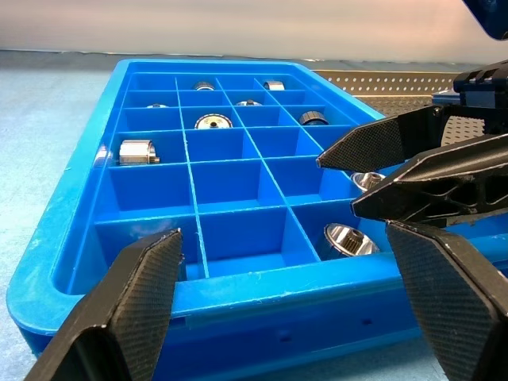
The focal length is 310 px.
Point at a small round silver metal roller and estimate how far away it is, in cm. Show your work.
Location: (212, 121)
Endpoints: (197, 121), (231, 121)
Span in pixels = 231 - 197 = 34 px
True span ~ 3.0 cm
Distance from the camera = focal length * true span / span in pixels = 310 * 3.0 / 34 = 27.4 cm
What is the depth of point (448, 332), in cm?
7.1
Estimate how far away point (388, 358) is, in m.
0.15
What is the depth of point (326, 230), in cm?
18.0
